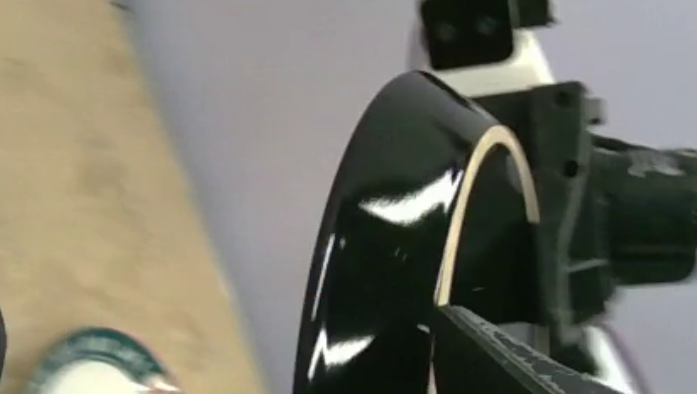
Input: Which is farther away in this picture, the point at <17, 286> or the point at <66, 105>?
Output: The point at <66, 105>.
Input: Which object, the point at <166, 114> or the point at <411, 337>, has more distance to the camera?
Output: The point at <166, 114>.
Input: How far does the point at <66, 105> sit from the point at <217, 41>? I need it in millimetres.
Output: ~252 millimeters.
Input: Seen from the camera, which is farther off, the point at <415, 381> or the point at <217, 41>?
Output: The point at <217, 41>.
Input: Would the point at <144, 151> be more than 400 millimeters from the camera in this shot? Yes or no?
Output: Yes.
Input: Could you tell me how far apart the point at <166, 114> and the point at <144, 151> really are? I need it in millimetres.
Output: ~131 millimeters.
Input: Tell me how far it is between the point at <17, 286> and the point at <415, 381>. I need it in millimetres.
Output: ~563 millimeters.
